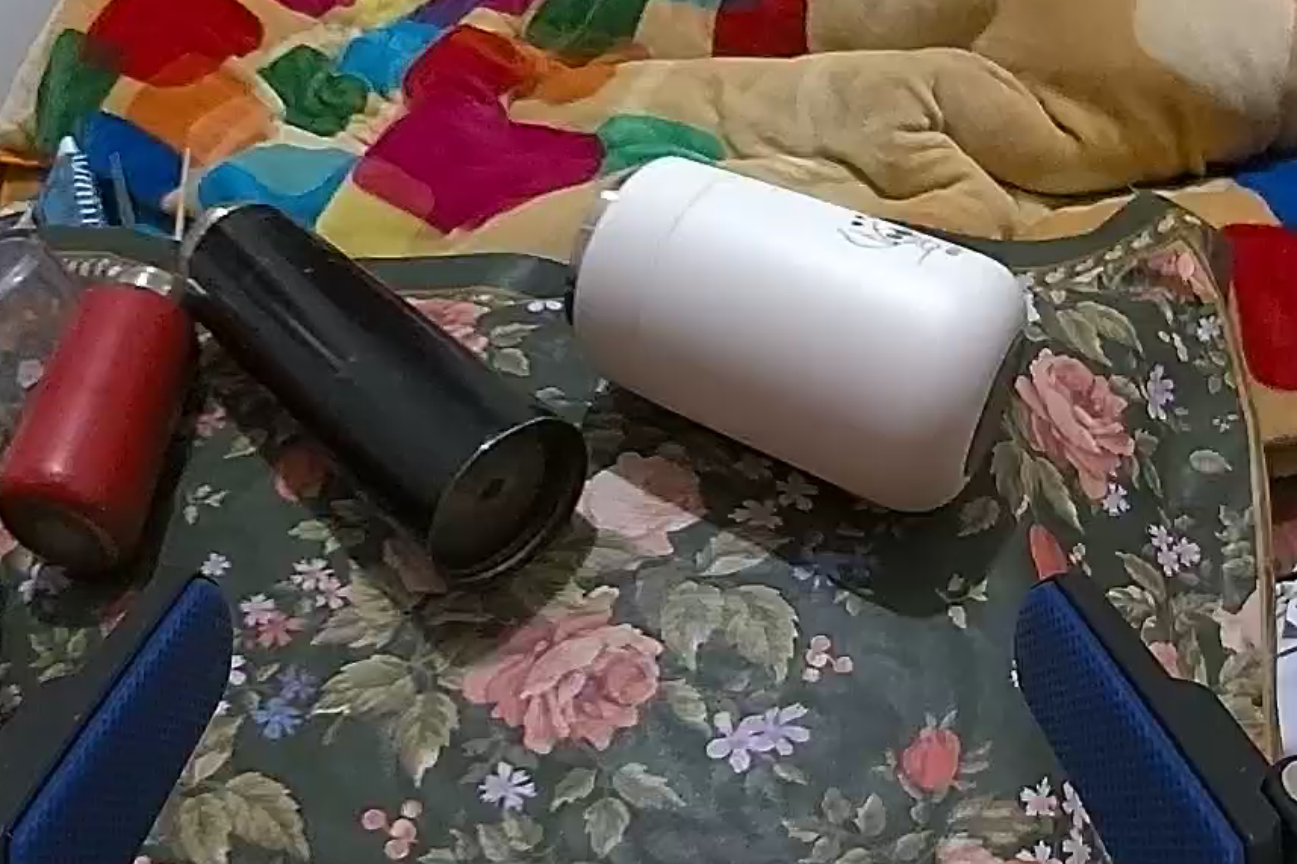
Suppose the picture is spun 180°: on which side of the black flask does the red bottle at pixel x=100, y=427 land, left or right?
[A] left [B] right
[B]
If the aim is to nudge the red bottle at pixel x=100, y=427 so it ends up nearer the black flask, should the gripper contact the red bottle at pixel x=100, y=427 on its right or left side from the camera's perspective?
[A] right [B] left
[B]
